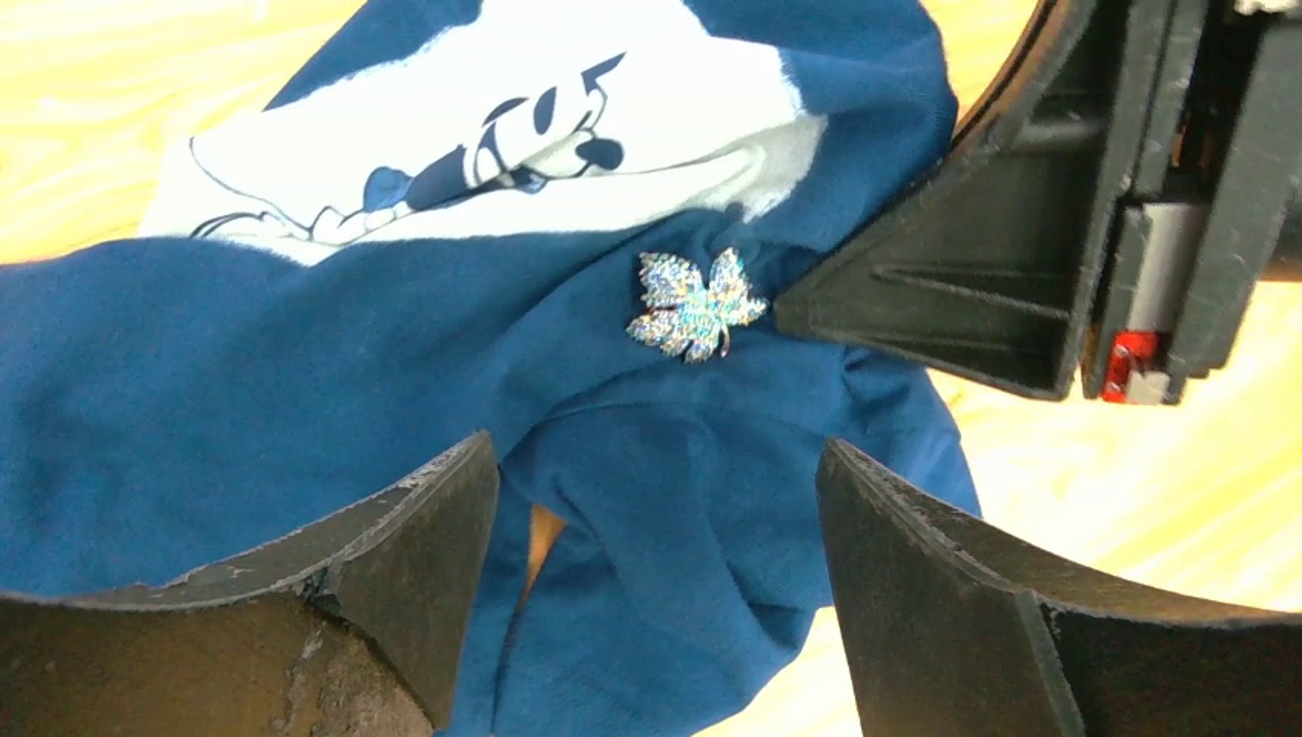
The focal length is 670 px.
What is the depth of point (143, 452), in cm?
15.9
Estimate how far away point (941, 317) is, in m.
0.17
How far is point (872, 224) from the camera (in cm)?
16.4
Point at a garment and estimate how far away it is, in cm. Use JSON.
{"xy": [367, 298], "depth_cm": 18.2}
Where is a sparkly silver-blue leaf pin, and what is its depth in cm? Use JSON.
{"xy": [693, 313], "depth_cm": 19.6}
